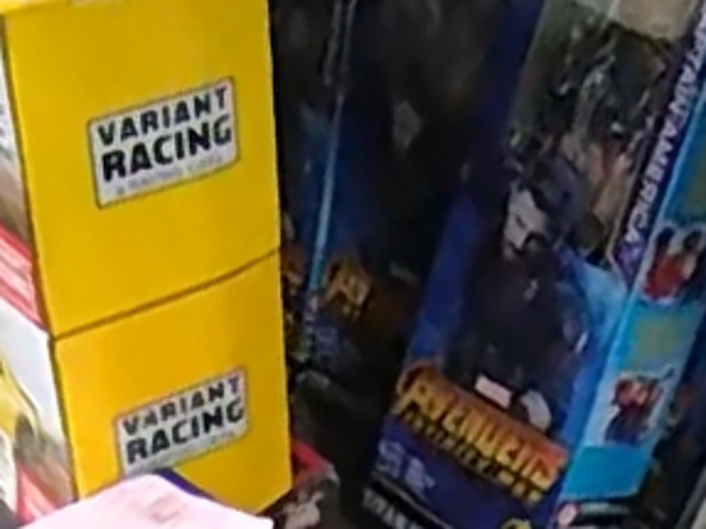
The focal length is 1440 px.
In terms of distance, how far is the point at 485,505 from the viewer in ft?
1.974

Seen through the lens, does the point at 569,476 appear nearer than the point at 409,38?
Yes

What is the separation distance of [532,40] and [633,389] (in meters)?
0.148

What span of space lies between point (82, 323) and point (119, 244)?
2.8 cm

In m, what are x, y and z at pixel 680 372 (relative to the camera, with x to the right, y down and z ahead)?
(0.132, 0.044, 0.591)

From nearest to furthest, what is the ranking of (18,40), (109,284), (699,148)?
(18,40) < (109,284) < (699,148)

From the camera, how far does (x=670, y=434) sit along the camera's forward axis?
0.605 m

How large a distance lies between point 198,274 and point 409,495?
0.200 metres

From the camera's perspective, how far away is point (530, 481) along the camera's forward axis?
0.580 m

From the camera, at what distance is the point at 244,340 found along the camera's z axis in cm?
49.7

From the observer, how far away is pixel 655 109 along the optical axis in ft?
1.818

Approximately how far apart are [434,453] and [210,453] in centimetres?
13.7

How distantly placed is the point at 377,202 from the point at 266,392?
0.682ft

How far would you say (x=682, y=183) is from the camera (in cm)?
55.0

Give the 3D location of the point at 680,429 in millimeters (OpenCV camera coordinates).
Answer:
(135, 68, 607)

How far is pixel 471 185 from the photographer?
622mm

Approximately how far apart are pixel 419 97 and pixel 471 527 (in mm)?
202

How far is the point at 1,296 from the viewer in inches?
18.35

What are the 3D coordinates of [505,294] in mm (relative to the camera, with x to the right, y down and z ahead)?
(62, 12, 596)

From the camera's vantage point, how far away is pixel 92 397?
0.465 m

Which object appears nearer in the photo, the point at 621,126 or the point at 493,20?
the point at 621,126

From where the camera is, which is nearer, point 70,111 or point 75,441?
point 70,111

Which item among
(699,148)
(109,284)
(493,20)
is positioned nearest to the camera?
(109,284)
